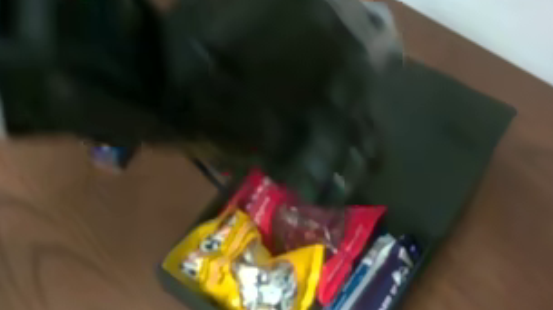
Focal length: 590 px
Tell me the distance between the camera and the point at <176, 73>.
277 mm.
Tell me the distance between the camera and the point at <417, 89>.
746 mm.
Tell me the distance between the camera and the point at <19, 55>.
229 mm.
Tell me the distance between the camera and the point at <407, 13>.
820 mm.
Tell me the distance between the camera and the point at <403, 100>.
734 mm.
